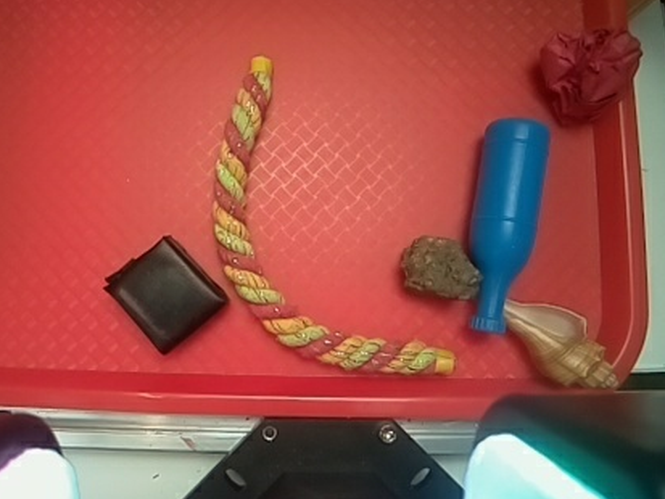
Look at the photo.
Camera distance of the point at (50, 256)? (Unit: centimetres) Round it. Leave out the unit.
28
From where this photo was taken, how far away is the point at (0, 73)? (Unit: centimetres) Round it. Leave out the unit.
29
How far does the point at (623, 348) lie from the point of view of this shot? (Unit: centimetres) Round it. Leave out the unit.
30
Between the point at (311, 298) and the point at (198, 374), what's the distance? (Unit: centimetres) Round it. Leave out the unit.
7
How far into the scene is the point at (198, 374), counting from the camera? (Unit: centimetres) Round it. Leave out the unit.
28
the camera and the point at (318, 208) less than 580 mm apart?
yep
